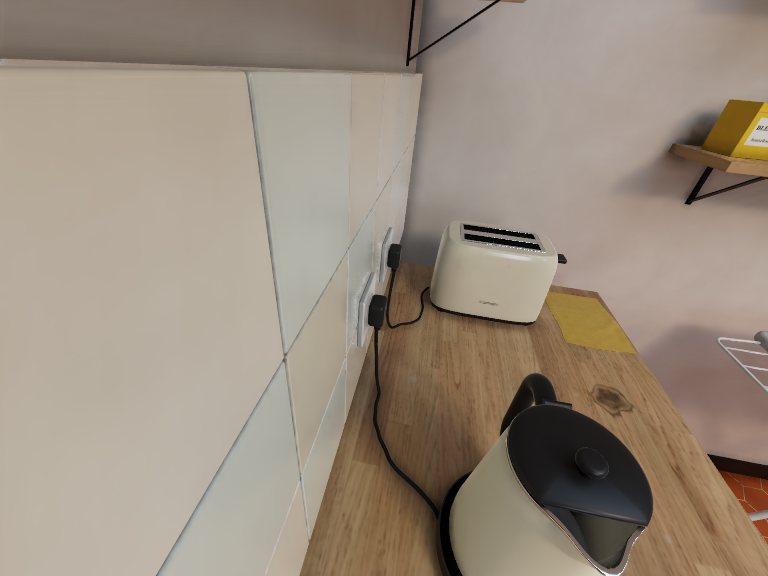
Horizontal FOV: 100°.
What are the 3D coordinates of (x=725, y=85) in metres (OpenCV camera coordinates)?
(0.820, -0.486, 0.777)

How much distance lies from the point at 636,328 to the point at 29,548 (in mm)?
1490

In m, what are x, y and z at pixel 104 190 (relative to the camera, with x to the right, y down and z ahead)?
(-0.063, -0.022, 0.073)

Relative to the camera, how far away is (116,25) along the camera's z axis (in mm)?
90

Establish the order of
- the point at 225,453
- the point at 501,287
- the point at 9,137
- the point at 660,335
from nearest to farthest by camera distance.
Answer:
the point at 9,137
the point at 225,453
the point at 501,287
the point at 660,335

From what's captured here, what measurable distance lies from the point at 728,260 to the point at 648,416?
76.3 centimetres

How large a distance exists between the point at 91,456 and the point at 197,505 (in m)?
0.07

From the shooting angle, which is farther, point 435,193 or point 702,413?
point 702,413

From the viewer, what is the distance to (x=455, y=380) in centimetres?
63.4

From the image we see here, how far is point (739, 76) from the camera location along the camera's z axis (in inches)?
30.09

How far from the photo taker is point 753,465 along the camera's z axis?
1.43 metres

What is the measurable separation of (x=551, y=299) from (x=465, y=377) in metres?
0.42

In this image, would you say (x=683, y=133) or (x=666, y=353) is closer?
(x=683, y=133)

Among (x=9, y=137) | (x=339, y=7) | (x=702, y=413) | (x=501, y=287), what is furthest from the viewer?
(x=702, y=413)

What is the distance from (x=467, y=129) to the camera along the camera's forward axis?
920 millimetres

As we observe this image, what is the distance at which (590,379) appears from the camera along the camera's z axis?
0.66 metres

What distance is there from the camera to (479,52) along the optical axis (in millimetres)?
822

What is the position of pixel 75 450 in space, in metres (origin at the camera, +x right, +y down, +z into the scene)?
(-0.072, 0.038, 0.076)

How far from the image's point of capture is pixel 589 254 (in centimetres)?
105.7

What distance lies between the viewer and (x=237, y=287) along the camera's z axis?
0.13 m

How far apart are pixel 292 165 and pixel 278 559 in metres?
0.29

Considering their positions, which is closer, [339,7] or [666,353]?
[339,7]

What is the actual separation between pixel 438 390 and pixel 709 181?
38.21 inches
